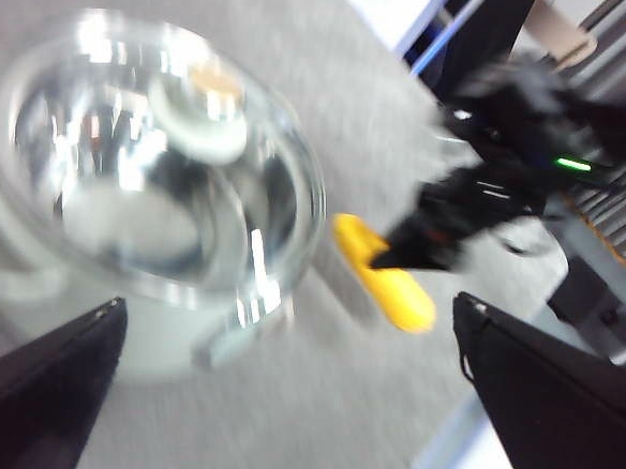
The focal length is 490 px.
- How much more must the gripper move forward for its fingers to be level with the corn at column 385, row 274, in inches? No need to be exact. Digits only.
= 12
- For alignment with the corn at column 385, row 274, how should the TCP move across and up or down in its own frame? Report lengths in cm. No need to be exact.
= 9 to the right, 15 down
